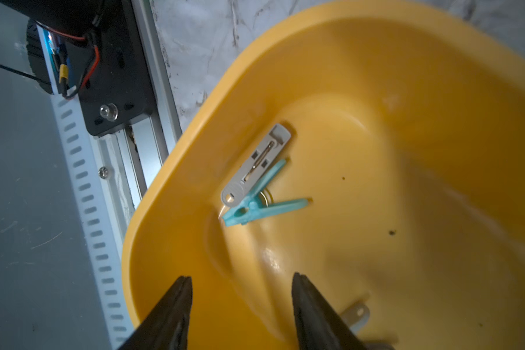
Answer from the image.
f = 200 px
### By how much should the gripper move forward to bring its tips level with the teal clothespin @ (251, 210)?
4.1 centimeters

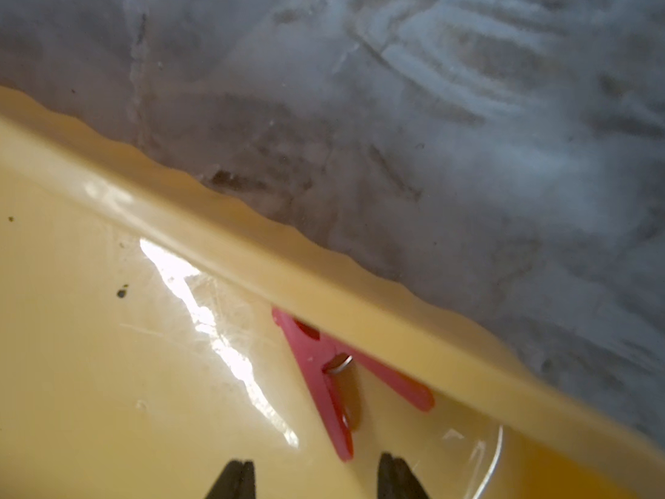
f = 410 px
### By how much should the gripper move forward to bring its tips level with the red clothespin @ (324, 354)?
2.9 centimeters

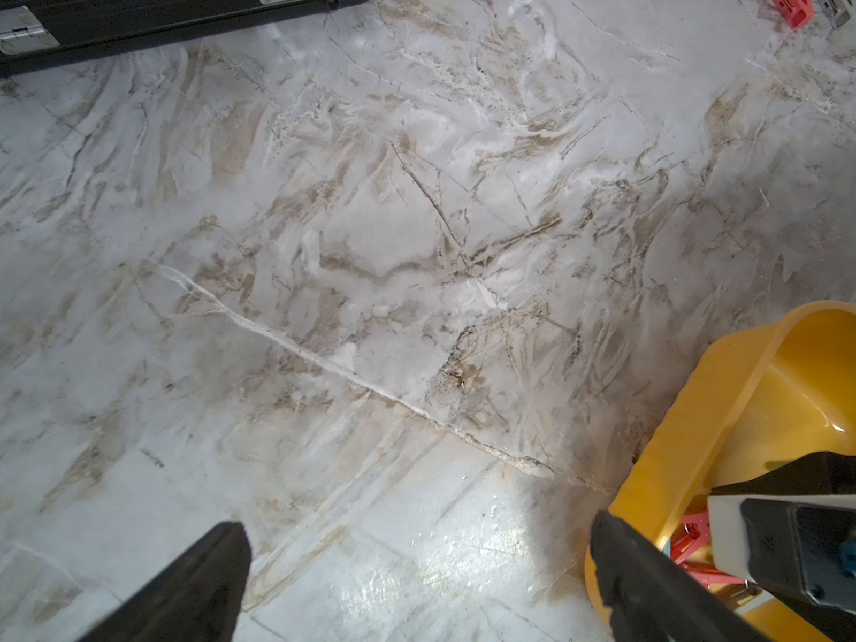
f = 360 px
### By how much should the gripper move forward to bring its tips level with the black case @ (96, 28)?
22.2 centimeters

